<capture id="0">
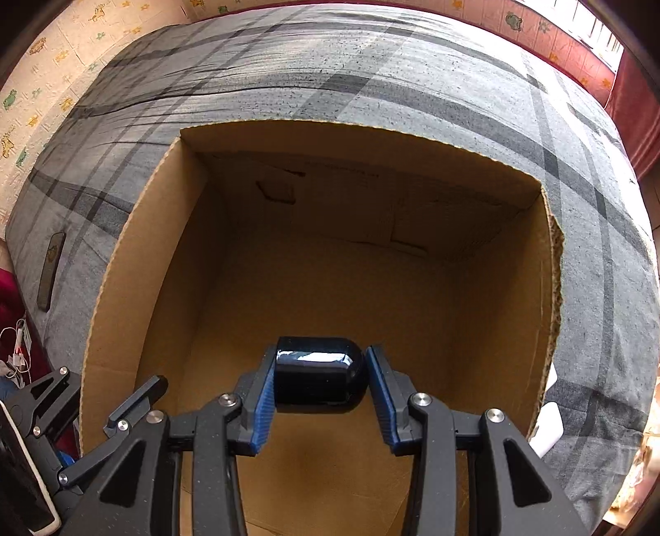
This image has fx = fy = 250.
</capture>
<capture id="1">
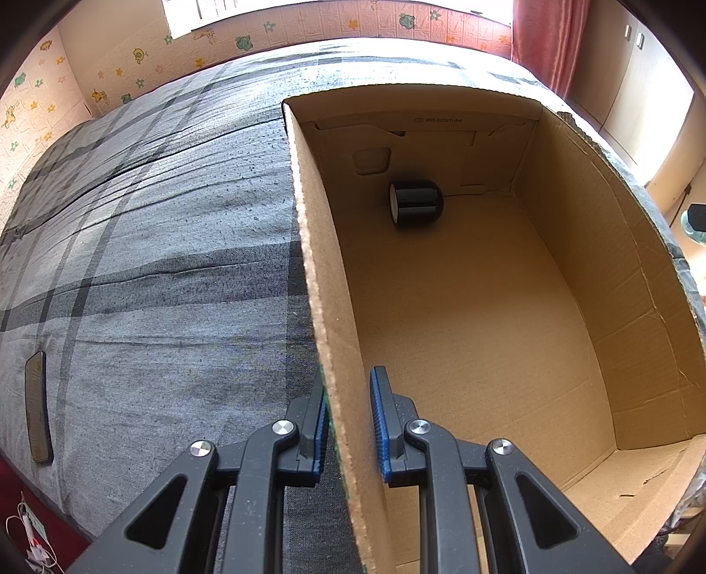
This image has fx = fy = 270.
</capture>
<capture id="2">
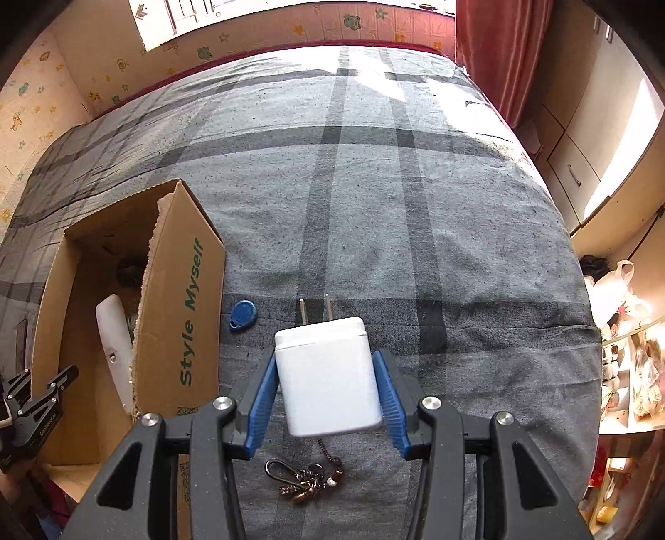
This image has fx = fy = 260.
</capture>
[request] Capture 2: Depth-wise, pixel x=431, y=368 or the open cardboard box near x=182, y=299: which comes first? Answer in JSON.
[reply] {"estimate": "open cardboard box near x=182, y=299"}
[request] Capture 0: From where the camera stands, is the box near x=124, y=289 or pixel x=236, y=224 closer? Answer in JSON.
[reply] {"estimate": "box near x=124, y=289"}
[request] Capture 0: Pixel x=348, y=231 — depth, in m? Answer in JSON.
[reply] {"estimate_m": 0.192}
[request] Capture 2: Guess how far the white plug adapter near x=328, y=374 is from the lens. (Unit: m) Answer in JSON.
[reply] {"estimate_m": 0.097}
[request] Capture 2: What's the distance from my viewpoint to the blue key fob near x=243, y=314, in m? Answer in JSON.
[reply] {"estimate_m": 0.239}
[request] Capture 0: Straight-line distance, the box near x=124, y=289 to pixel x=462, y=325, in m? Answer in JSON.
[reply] {"estimate_m": 0.227}
